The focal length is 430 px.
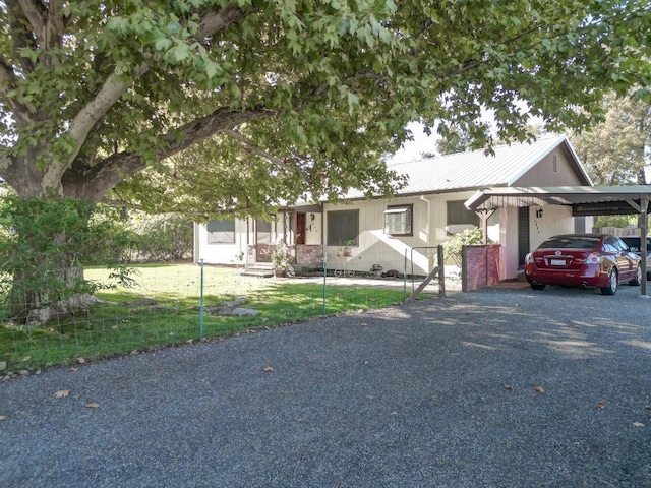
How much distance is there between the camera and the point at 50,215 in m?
5.00

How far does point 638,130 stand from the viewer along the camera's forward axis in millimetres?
28516

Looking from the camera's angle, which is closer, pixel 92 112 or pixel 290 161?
pixel 92 112

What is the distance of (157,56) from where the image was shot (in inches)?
175

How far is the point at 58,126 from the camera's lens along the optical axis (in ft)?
20.5

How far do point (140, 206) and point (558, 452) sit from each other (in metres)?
9.36

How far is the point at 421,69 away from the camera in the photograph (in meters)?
6.09

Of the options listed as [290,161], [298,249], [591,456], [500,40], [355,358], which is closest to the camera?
[591,456]

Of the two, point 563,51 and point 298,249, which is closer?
point 563,51

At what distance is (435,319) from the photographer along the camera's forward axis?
7688 millimetres

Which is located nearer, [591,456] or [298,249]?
[591,456]

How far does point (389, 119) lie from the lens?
5836 mm

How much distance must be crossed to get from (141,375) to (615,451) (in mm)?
4352

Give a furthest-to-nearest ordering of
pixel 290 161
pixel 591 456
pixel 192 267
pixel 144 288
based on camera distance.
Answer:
pixel 192 267 > pixel 144 288 > pixel 290 161 > pixel 591 456

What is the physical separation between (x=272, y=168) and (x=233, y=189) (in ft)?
3.67

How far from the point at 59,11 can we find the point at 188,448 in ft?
21.0

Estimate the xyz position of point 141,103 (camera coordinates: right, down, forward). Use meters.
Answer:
(-2.89, -2.21, 6.77)

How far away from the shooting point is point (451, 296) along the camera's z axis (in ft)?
34.5

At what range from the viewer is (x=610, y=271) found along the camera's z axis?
34.5 feet

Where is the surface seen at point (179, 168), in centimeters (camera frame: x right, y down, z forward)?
(-378, -196, 1114)

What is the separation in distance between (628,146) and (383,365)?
101ft

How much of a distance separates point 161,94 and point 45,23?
1.93 m

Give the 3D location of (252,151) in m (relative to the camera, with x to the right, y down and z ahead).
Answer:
(-1.73, -2.19, 10.24)
